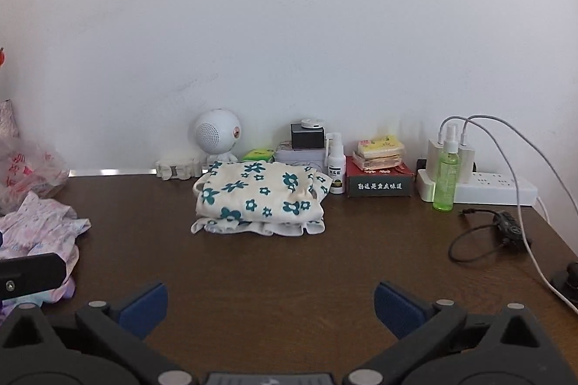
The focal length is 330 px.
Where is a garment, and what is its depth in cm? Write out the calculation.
Position in the image: (266, 198)
Opposite edges: (196, 195), (322, 200)
Apparent size = √((322 - 196)² + (200 - 195)²) = 126 px
Physical size ≈ 16.1 cm
Distance from the camera = focal length × physical size / apparent size = 330 × 16.1 / 126 = 42.2 cm
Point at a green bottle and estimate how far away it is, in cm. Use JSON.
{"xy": [447, 172], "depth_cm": 41.3}
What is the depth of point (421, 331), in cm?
7.2
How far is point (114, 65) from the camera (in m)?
0.575
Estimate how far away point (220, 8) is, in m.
0.495
